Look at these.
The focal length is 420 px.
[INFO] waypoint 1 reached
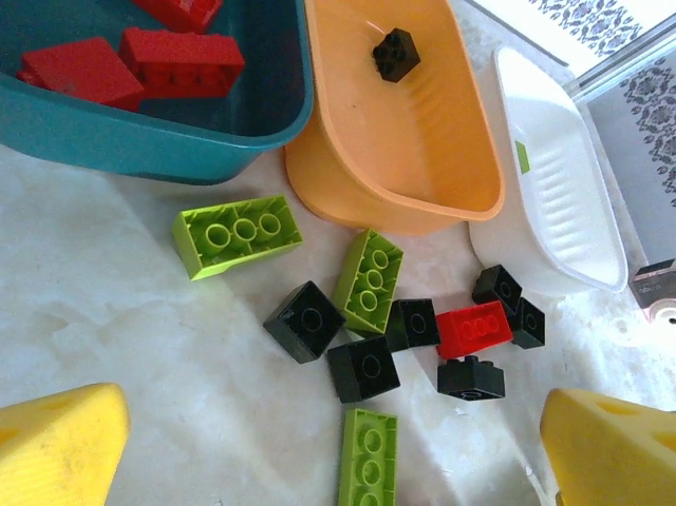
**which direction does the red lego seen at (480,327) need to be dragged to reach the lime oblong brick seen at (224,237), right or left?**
Left.

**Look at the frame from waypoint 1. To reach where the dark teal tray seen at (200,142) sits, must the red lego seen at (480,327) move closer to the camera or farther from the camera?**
Closer.

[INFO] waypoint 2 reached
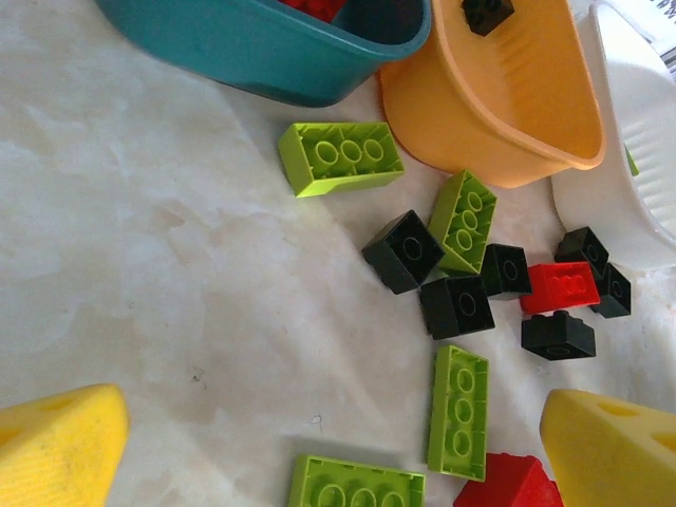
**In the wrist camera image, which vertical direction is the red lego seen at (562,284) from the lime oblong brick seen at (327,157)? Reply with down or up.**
Down.

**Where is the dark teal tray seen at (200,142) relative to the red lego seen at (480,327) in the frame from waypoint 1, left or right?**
Left.

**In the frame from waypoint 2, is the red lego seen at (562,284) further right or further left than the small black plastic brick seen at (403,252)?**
Right.

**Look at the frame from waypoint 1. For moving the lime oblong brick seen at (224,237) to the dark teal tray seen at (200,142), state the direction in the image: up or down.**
Up.

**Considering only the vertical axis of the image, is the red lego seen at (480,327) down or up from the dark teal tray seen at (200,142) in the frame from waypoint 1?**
Down.

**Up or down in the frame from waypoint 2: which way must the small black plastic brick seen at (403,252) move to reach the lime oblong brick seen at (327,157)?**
Up.

